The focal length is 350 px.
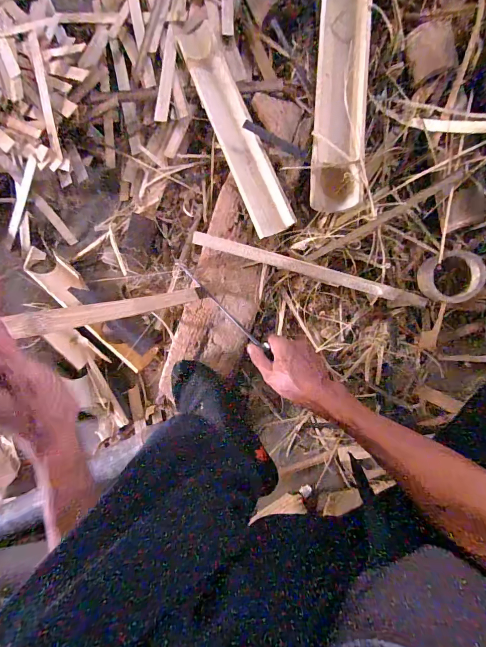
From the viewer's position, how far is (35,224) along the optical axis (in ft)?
2.176

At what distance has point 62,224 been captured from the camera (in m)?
0.664

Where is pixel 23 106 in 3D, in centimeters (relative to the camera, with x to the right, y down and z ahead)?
(-37.0, -36.6, 59.2)

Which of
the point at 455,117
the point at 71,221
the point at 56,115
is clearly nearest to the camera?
the point at 455,117

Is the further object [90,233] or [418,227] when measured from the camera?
[90,233]

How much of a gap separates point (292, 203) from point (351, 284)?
15.9 cm

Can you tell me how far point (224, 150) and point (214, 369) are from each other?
0.353 metres

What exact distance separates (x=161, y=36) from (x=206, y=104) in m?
0.160

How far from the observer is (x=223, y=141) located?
0.563m

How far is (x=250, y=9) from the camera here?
1.916ft

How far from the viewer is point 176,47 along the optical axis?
58.8 centimetres

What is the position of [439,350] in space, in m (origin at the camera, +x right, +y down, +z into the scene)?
(0.309, 0.042, 0.555)

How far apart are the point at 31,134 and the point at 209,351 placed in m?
0.454

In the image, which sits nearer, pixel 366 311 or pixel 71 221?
pixel 366 311

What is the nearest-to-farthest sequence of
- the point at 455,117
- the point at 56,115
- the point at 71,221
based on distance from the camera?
the point at 455,117 < the point at 56,115 < the point at 71,221

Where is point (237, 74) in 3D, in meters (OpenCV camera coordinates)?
(-0.010, -0.424, 0.600)

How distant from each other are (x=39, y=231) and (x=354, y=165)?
22.45 inches

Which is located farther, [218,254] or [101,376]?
[101,376]

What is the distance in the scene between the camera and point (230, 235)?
57.7cm

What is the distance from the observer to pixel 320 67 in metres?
0.536

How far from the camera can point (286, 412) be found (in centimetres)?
61.6

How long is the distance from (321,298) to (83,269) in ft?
1.480

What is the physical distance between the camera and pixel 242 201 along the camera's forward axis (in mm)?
567
